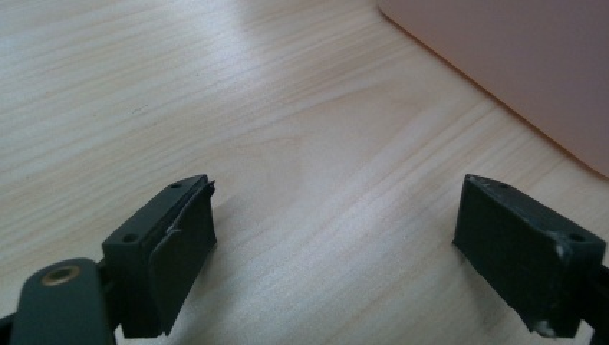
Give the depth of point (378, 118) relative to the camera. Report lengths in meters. Approximately 0.128 meters.
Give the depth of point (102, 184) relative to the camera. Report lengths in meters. Approximately 0.112 meters.
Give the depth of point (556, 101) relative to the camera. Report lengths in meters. Approximately 0.110 meters.
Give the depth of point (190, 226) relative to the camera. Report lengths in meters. Approximately 0.077 meters.
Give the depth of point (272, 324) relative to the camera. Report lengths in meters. Approximately 0.091 meters.
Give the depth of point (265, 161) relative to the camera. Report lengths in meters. Approximately 0.118 meters.
